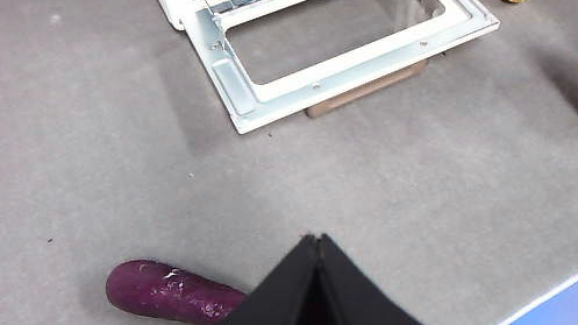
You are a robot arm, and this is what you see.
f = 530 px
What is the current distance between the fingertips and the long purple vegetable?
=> approximately 31.4 cm
